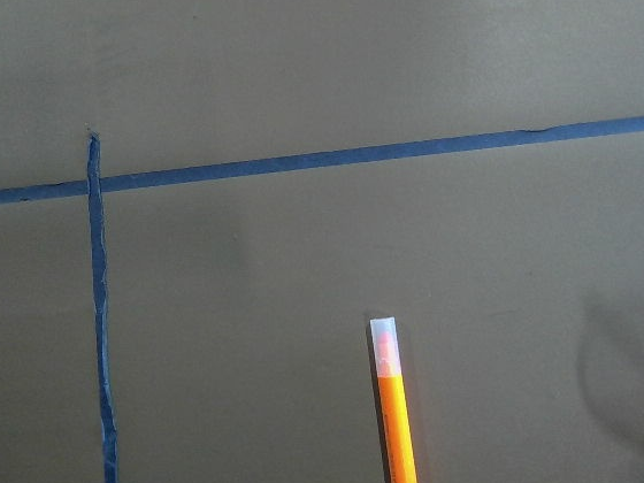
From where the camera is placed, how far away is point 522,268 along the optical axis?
0.35m

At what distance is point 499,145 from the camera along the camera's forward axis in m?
0.36

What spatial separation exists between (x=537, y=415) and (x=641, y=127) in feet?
0.67

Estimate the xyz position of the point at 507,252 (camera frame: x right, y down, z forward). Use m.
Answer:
(0.122, 0.007, 0.349)

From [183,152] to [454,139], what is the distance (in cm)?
18.4

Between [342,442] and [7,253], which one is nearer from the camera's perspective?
[342,442]

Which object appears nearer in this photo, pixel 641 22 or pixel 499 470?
pixel 499 470

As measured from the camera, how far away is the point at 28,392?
35.4 cm

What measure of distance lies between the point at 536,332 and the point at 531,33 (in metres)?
0.20

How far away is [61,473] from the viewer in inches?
13.68

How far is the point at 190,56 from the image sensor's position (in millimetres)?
373

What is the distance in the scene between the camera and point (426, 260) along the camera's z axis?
351 mm

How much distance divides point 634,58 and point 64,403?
444 millimetres

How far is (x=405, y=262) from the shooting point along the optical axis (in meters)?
0.35

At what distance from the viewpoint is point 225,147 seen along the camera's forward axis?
0.36m

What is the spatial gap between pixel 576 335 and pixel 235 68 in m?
0.29

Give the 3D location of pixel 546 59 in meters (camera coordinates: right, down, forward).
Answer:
(0.154, -0.125, 0.360)

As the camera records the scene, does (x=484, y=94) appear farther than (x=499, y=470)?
Yes

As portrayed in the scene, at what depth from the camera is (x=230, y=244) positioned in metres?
0.36

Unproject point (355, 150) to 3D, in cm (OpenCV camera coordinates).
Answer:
(2.3, -6.2, 36.1)

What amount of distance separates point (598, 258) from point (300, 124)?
0.711 ft
